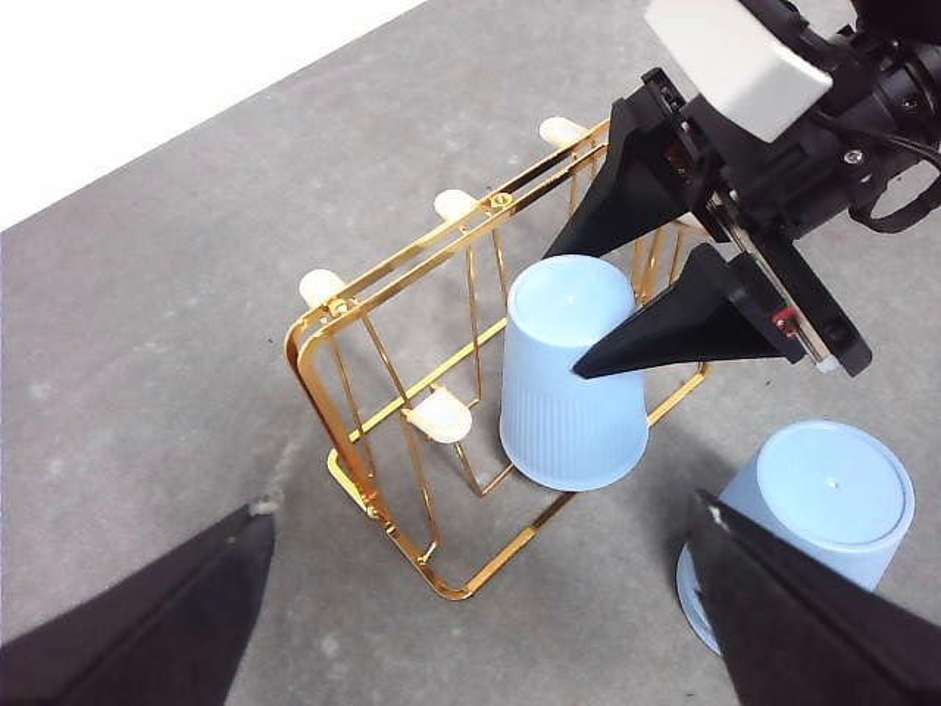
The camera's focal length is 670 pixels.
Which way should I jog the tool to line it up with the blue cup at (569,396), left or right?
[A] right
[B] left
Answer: A
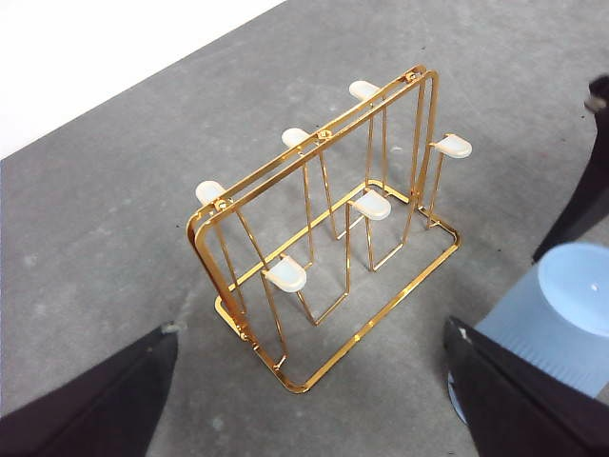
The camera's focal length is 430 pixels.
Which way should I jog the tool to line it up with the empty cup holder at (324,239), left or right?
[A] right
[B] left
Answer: A
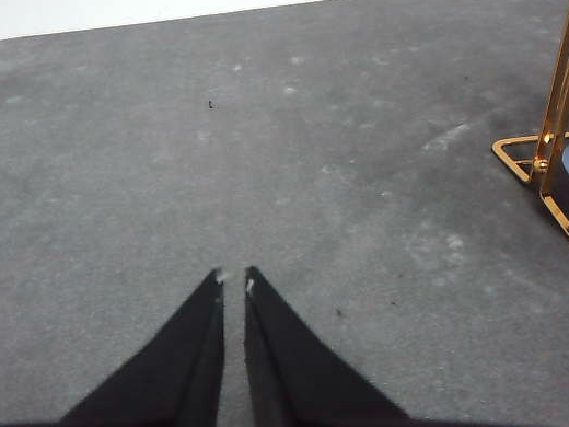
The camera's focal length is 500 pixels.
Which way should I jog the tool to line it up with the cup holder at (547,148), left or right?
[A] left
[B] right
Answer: B
